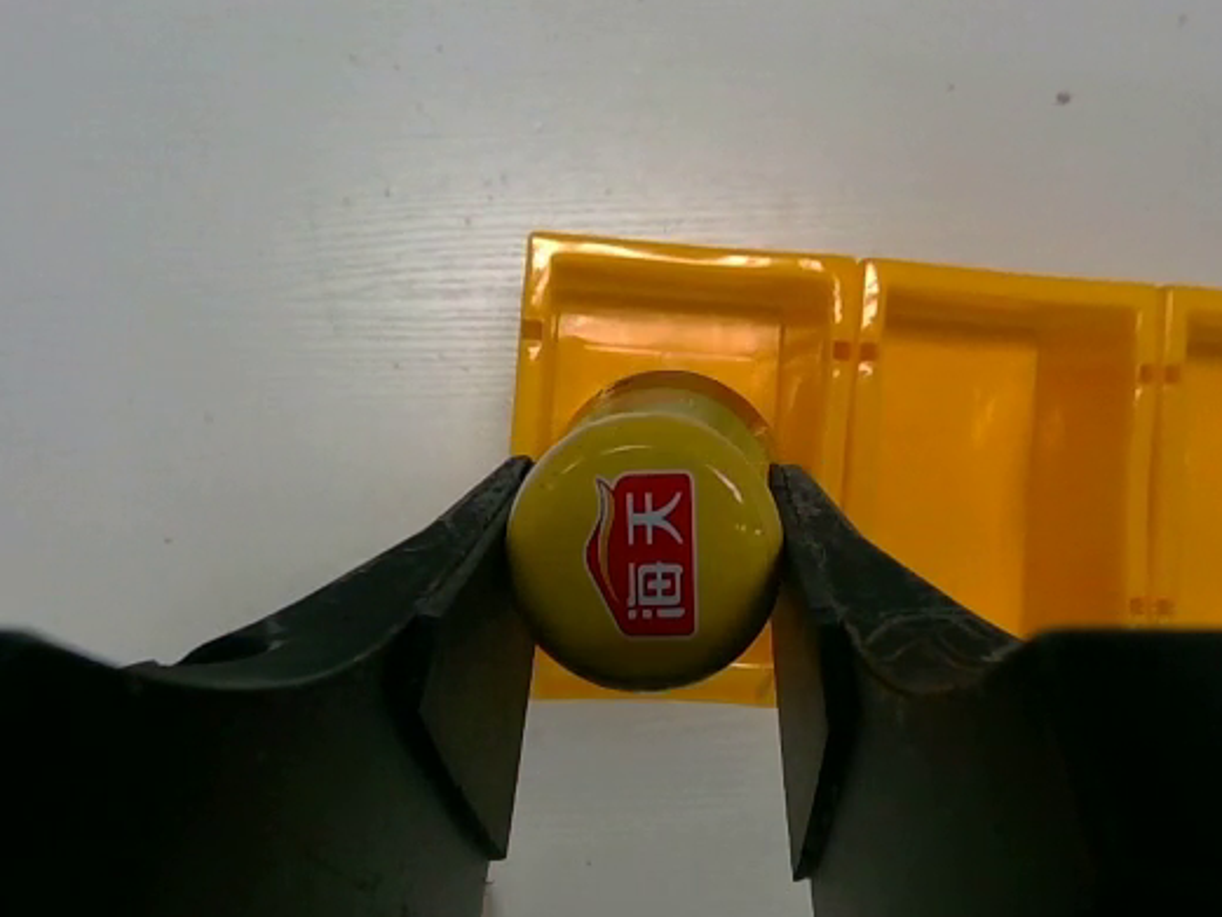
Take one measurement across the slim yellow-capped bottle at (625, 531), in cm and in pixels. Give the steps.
Physical size ~ 3.1 cm
Edges: (510, 531), (779, 531)
Apparent size = 779 - 510 = 269 px
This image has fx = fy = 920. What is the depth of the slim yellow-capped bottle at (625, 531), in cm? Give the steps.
Depth = focal length * physical size / apparent size = 920 * 3.1 / 269 = 10.6 cm
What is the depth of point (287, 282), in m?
0.39
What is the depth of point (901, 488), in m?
0.41
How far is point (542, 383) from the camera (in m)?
0.32
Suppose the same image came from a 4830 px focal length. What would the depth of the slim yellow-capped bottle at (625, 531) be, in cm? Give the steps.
Depth = focal length * physical size / apparent size = 4830 * 3.1 / 269 = 55.7 cm
